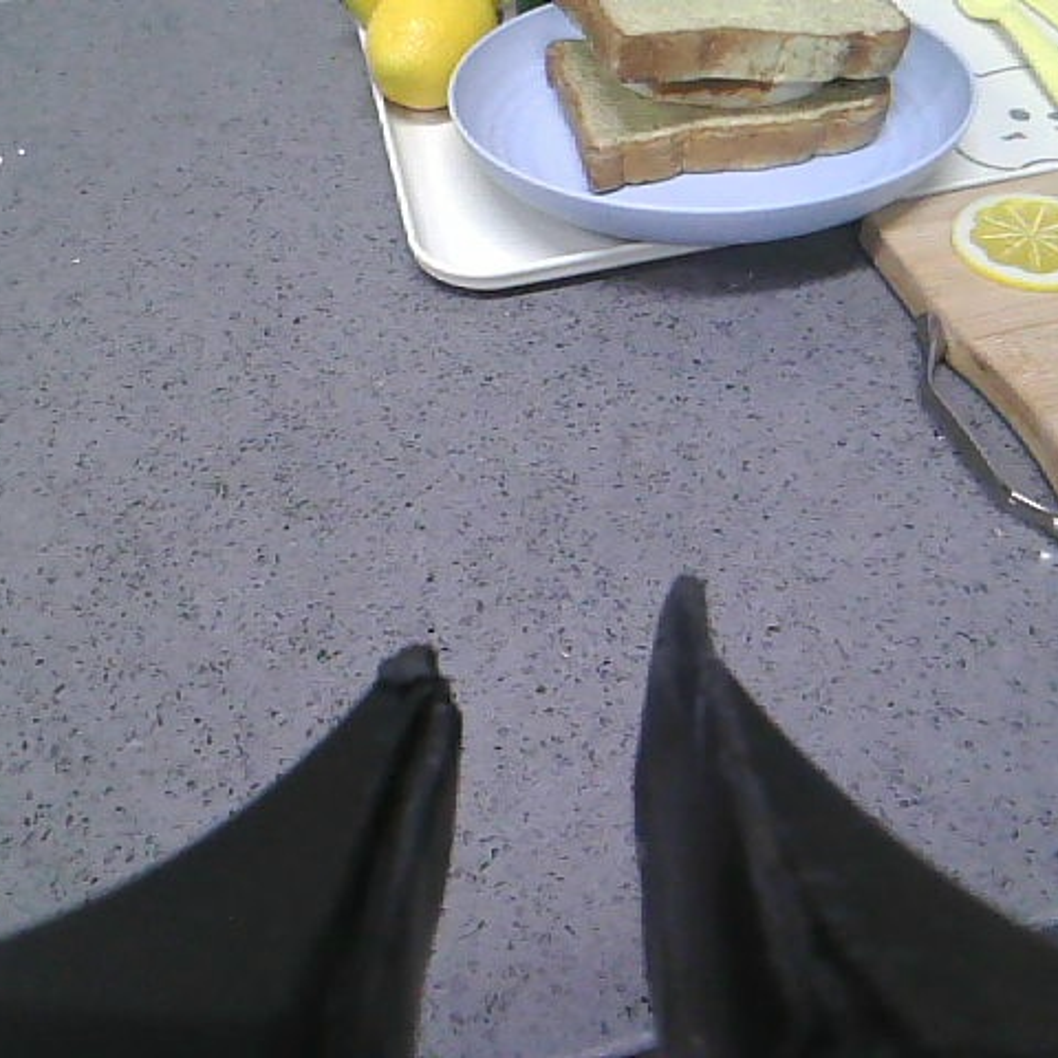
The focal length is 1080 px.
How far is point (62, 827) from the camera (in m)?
0.29
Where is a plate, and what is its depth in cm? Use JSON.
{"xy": [508, 115], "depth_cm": 50.2}
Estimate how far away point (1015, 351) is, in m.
0.38
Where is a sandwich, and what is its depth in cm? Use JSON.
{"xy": [675, 87], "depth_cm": 45.5}
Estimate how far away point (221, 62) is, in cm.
58.3
